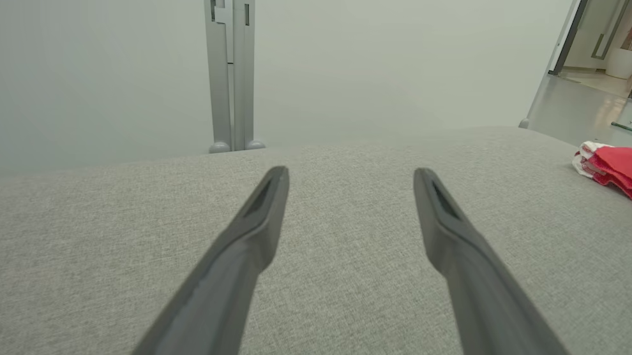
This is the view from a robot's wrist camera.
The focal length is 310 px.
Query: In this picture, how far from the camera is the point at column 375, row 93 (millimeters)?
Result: ~722 mm
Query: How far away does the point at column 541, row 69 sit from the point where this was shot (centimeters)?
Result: ~92.0 cm
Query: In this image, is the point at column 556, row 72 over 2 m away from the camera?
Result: Yes
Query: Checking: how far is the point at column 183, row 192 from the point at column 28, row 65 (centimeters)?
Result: ~41.9 cm
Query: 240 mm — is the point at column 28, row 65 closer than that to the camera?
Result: No
